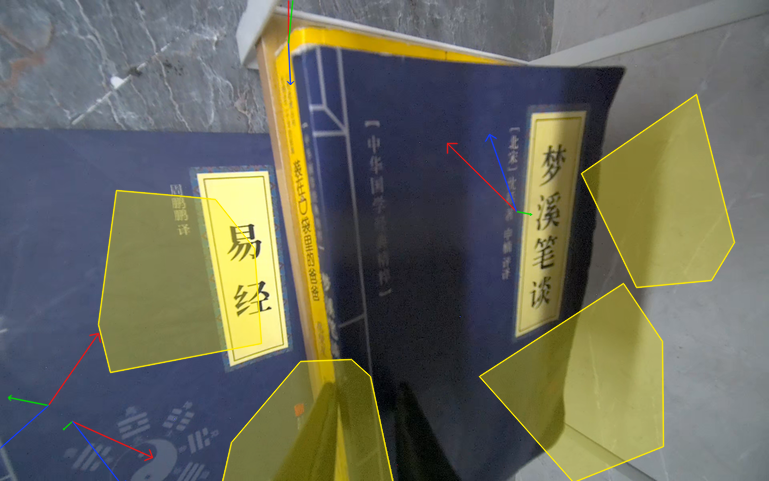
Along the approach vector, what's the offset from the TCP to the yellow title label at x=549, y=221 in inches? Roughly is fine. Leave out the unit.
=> 2
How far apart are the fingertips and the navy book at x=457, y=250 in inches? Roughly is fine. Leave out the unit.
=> 2
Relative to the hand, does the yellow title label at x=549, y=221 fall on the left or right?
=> right
